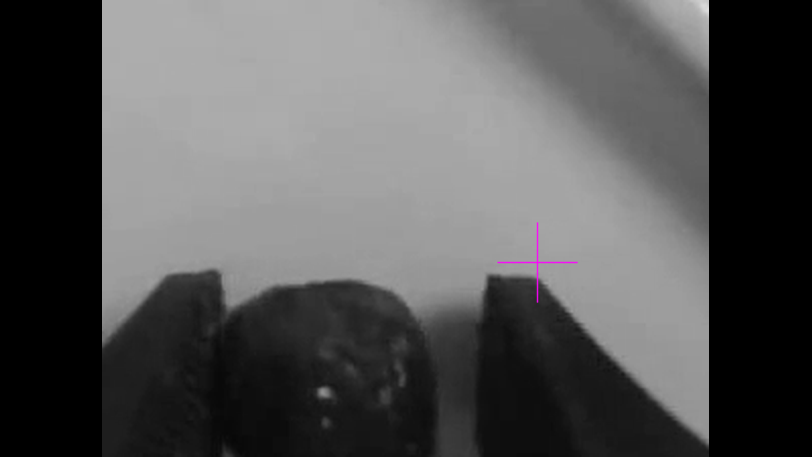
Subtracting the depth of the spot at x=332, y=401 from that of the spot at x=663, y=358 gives 0.9 in.
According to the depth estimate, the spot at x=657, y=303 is 5.1 in from the camera.
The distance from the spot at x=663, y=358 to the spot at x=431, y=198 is 1.4 in.
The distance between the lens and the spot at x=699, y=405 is 5.2 in.
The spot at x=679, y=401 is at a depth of 5.2 in.
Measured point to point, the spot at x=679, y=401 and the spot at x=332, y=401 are 1.9 in apart.
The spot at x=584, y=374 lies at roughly 3.8 in from the camera.
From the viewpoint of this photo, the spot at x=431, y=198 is 5.0 in away.
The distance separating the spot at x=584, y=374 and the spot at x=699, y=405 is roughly 1.7 in.
